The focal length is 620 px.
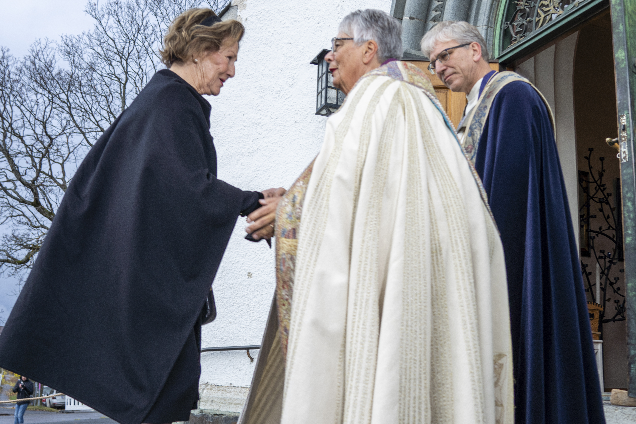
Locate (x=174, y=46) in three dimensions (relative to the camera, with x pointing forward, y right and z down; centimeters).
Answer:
(220, -51, -59)

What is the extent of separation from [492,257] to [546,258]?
59cm

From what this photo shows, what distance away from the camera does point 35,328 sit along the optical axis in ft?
5.82

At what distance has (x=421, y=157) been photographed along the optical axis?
1.65 metres

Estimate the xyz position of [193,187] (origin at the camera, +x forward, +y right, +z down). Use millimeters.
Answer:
(1841, -373, -74)

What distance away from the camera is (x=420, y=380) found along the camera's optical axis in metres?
1.46

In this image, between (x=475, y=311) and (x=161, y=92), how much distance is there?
1.16 metres

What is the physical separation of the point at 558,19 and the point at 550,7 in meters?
0.28

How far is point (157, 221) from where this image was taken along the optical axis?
1817mm

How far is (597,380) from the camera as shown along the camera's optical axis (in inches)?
87.4

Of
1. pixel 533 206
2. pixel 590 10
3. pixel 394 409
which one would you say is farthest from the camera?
pixel 590 10

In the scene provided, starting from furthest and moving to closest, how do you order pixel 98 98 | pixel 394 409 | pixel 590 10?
pixel 98 98 → pixel 590 10 → pixel 394 409

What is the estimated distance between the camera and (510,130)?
7.98ft

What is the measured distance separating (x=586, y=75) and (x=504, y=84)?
24.2ft

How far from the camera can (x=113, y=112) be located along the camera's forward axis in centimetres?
1716

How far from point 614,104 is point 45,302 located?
933 cm

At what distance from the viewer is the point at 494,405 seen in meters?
1.69

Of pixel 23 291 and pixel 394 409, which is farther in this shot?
pixel 23 291

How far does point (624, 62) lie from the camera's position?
330cm

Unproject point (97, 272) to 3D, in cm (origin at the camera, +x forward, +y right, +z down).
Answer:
(183, -65, 18)

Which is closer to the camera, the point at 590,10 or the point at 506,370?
the point at 506,370

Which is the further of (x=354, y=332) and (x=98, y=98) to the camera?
(x=98, y=98)

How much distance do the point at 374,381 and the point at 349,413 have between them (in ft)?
0.31
